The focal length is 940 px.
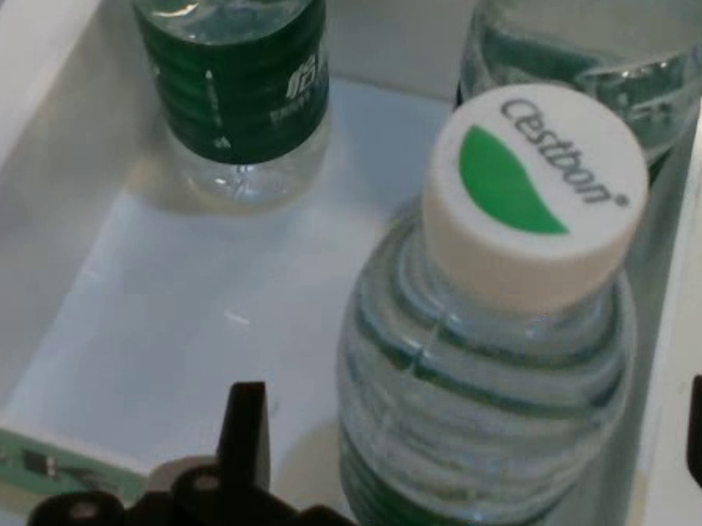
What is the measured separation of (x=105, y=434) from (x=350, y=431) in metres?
0.136

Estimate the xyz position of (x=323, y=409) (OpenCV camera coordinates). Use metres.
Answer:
(-0.009, 0.049, 0.320)

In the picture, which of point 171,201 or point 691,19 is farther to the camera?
point 171,201

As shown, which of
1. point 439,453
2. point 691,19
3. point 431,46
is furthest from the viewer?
point 431,46

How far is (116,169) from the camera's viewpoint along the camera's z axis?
0.352 meters

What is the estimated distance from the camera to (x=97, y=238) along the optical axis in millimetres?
351

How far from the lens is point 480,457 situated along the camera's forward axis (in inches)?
7.18

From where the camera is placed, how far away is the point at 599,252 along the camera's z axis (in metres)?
0.137

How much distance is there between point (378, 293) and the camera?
177 millimetres

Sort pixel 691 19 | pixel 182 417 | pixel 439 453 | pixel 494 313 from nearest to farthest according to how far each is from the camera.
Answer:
pixel 494 313 < pixel 439 453 < pixel 691 19 < pixel 182 417

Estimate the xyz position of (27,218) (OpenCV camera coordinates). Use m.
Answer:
(-0.102, -0.014, 0.296)

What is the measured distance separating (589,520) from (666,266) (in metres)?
0.070

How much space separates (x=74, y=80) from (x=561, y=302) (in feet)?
0.681

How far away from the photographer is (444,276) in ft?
0.502

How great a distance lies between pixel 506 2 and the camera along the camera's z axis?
22.3 centimetres

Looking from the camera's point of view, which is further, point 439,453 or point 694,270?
point 694,270

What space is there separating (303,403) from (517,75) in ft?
0.468

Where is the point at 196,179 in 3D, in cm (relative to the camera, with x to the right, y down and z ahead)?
(-5.7, -3.1, 34.7)

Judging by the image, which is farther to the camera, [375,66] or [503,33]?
[375,66]

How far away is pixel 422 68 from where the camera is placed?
36.8 centimetres

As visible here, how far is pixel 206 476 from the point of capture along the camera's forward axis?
5.20 inches

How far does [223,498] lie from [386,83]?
278mm

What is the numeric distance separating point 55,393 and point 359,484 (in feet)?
0.471
